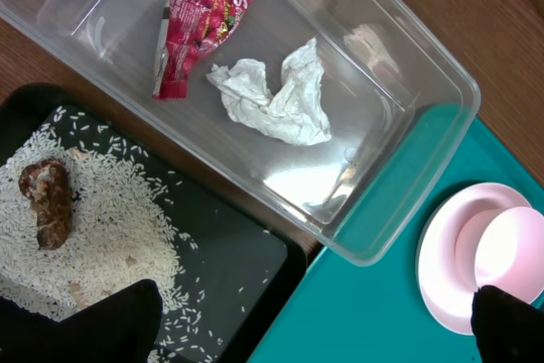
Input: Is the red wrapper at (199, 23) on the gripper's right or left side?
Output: left
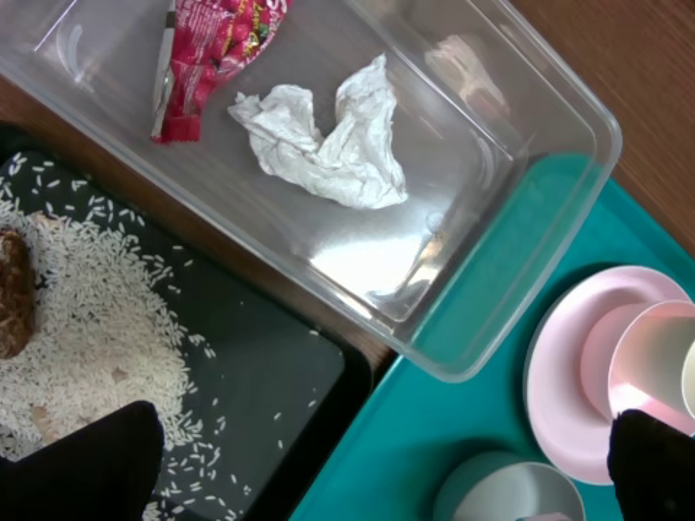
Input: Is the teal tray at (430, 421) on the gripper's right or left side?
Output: right
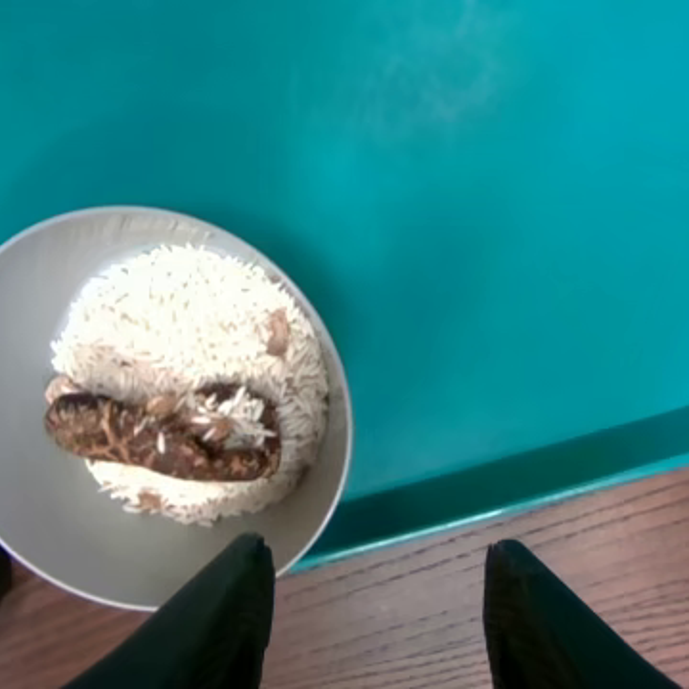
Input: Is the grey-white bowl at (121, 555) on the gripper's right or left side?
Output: left
